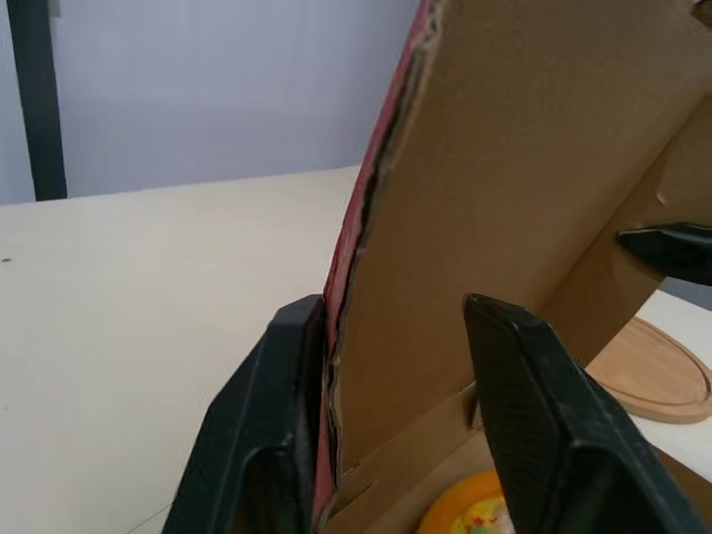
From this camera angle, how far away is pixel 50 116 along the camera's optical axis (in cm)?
56.4

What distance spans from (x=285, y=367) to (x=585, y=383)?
0.04m

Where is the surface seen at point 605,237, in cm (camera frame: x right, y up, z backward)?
(12.8, 1.6, -22.5)

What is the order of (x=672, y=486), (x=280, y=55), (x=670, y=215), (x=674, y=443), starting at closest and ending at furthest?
1. (x=672, y=486)
2. (x=670, y=215)
3. (x=674, y=443)
4. (x=280, y=55)

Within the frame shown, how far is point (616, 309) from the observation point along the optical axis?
0.23 m

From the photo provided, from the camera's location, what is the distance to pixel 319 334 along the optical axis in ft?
0.26

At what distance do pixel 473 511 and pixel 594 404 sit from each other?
0.19 metres

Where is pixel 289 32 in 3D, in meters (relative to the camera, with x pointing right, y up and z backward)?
(-0.127, 0.436, -0.806)

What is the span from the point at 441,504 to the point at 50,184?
0.65 metres

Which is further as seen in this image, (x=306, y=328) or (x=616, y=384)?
(x=616, y=384)

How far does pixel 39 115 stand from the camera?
0.56m

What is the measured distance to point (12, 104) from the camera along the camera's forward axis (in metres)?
0.55

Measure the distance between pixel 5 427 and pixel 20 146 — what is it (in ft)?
1.61

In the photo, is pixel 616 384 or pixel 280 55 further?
pixel 280 55

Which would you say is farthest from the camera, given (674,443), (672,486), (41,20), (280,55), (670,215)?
(280,55)

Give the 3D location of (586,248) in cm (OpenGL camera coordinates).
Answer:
(11.9, 1.0, -22.8)

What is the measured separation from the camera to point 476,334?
0.09 m

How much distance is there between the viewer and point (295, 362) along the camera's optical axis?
0.223 ft

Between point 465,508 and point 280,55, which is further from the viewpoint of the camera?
point 280,55

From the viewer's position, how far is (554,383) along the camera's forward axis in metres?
0.06

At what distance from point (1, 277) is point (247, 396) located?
1.265 feet

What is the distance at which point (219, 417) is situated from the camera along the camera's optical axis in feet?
0.21
